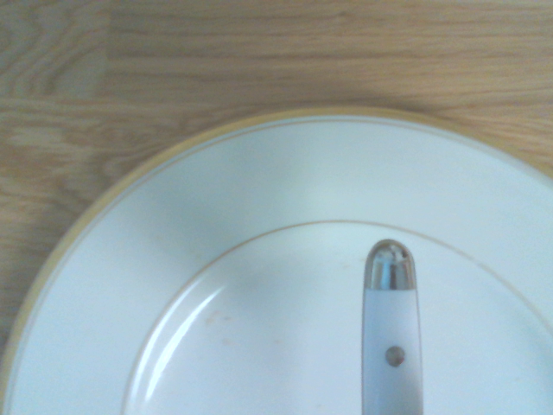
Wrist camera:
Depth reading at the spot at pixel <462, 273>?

roughly 0.203m

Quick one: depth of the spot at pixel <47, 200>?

roughly 0.219m

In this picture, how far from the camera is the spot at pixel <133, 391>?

roughly 0.198m

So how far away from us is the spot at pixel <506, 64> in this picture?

roughly 0.220m

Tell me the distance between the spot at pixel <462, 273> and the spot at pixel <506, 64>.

roughly 0.090m

